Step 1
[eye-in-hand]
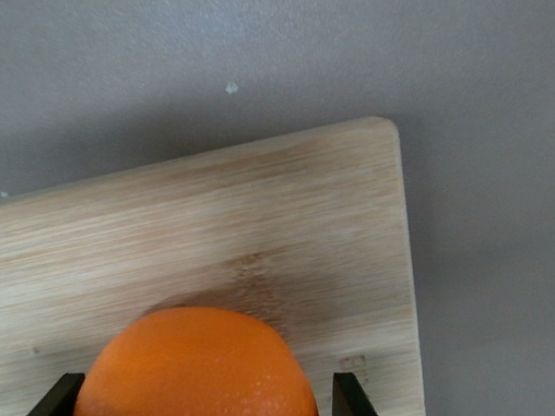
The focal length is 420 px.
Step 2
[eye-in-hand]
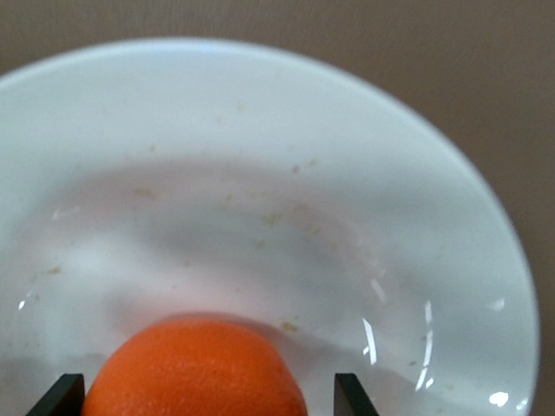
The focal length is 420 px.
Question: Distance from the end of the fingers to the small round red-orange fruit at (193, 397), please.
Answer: around 1.8 inches

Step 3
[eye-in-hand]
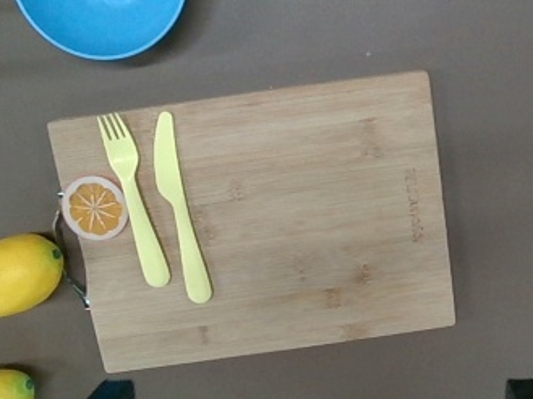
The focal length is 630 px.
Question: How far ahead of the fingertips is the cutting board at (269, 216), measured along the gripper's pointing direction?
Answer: around 15.4 inches

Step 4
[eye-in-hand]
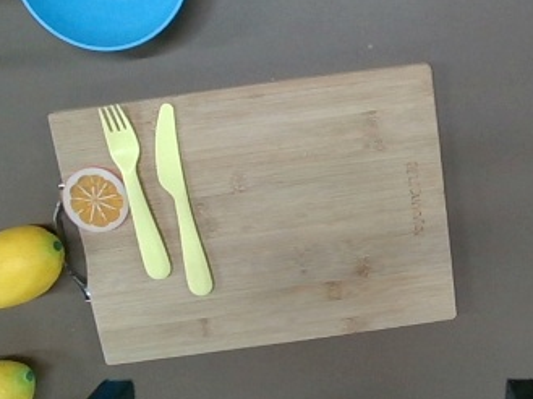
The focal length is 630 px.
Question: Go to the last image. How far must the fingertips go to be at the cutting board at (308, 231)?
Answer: around 15.7 inches

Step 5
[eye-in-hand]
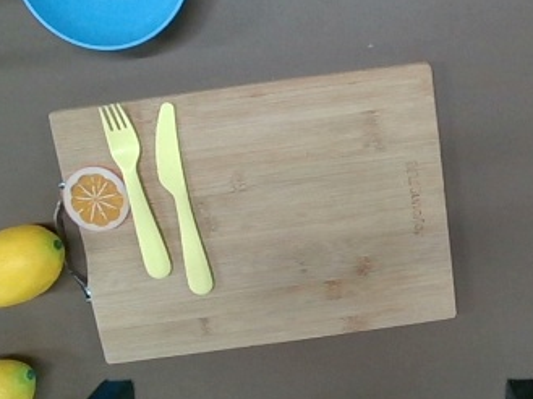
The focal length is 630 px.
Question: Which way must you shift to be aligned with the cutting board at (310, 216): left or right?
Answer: left

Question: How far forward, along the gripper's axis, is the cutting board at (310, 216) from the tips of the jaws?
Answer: around 15.6 inches

